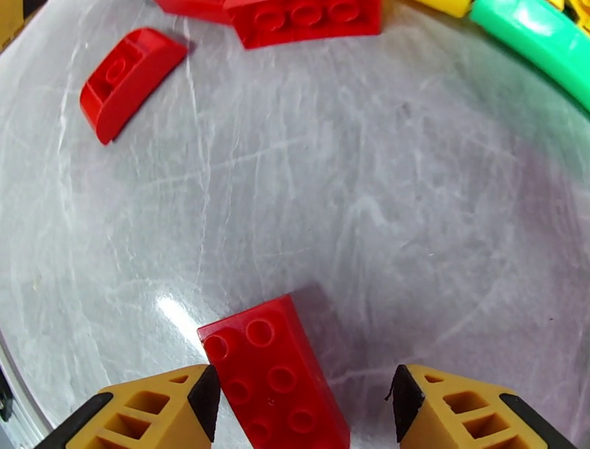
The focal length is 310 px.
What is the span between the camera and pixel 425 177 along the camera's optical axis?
11.0 centimetres

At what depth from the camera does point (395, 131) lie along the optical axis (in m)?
0.114

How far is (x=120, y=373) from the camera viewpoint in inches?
4.69

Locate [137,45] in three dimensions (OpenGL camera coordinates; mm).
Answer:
(-81, 89, -115)

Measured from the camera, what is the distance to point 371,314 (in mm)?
107

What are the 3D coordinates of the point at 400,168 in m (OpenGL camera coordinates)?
(0.037, 0.022, -0.112)

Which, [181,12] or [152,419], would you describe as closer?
[152,419]

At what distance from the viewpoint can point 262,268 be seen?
0.377 feet

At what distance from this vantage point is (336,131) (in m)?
0.117

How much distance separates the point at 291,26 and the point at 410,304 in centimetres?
12.4

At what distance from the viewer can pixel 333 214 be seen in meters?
0.113

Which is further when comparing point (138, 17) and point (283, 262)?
point (138, 17)

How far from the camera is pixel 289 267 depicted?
0.114 metres

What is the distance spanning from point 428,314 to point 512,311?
0.038 metres

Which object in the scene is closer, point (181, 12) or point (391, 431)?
point (391, 431)

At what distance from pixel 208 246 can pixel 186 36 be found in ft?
0.377

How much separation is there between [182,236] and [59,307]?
0.100 meters
